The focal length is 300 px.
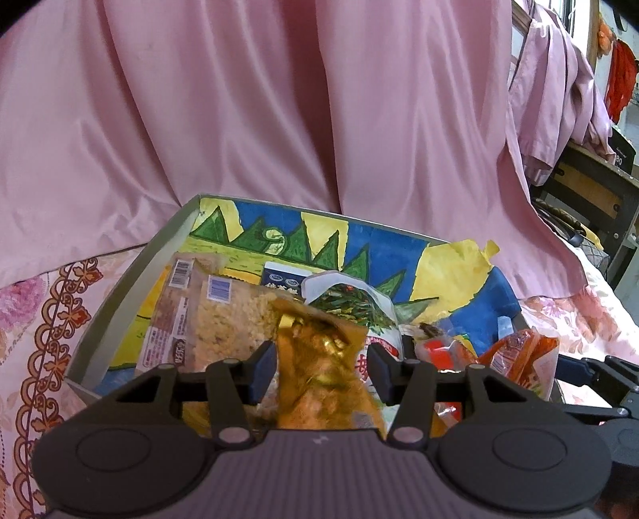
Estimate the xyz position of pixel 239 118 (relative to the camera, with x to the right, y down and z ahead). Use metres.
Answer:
(-0.099, -0.193, 0.313)

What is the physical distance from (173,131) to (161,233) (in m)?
0.135

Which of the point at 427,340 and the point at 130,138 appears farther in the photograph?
the point at 130,138

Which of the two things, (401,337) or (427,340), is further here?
(401,337)

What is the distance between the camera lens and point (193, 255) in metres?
0.225

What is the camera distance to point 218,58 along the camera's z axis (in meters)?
0.256

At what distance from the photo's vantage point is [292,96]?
1.044 feet

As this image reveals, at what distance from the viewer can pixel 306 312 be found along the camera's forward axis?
0.188 metres

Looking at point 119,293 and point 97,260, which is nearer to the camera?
point 119,293

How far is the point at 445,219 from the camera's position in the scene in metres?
0.402

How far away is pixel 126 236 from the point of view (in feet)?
0.868

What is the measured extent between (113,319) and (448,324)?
287 millimetres

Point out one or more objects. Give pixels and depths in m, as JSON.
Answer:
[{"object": "pink curtain", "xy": [279, 100], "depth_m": 0.313}, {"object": "golden-orange snack bag", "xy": [319, 371], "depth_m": 0.154}, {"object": "box", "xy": [119, 295], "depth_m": 0.181}]

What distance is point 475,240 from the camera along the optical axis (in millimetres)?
396

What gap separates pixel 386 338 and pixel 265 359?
12.0 centimetres

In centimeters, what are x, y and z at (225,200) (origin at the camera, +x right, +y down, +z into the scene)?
(-10.6, -8.6, 31.0)

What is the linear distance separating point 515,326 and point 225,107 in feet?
1.311

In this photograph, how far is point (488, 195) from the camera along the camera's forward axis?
406mm
